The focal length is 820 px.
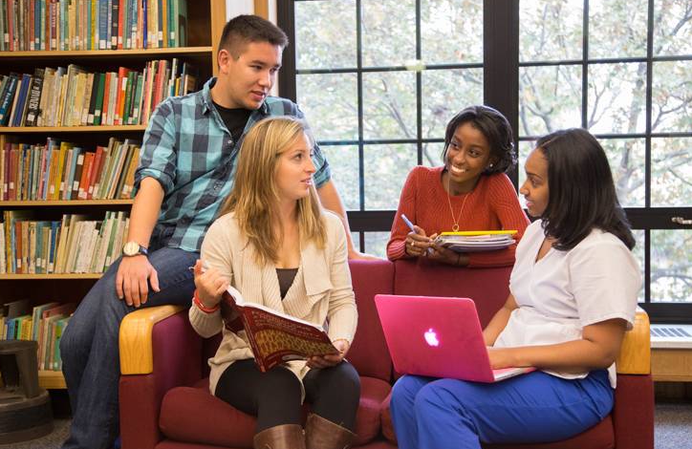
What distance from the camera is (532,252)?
2.15 metres

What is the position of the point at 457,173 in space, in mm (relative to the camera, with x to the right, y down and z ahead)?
(354, -163, 2602)

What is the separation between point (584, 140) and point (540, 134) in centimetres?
182

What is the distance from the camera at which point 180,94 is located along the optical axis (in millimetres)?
3318

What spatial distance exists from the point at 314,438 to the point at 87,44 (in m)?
2.09

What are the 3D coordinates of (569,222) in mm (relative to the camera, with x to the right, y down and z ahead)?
(541, -6, 1982)

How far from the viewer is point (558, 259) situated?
202 centimetres

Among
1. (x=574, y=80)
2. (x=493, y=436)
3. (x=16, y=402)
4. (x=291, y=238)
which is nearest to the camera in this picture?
(x=493, y=436)

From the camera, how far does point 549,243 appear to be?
212 centimetres

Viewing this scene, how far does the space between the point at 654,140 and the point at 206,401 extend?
2.51 m

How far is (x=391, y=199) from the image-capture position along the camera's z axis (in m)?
3.86

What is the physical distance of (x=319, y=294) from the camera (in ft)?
7.33

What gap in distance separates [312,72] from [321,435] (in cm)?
225

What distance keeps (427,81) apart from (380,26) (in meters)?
0.34

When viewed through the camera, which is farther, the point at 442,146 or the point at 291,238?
the point at 442,146

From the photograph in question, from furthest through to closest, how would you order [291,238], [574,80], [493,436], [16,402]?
[574,80] > [16,402] > [291,238] > [493,436]

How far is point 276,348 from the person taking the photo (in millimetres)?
1988

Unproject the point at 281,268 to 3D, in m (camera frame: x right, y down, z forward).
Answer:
(-0.18, 0.12, 2.26)

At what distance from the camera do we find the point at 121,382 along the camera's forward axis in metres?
2.12

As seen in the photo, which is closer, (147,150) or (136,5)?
(147,150)

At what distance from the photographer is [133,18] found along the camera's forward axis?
10.8 feet

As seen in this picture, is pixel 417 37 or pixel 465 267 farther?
pixel 417 37

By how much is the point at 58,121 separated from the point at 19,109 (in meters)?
0.17
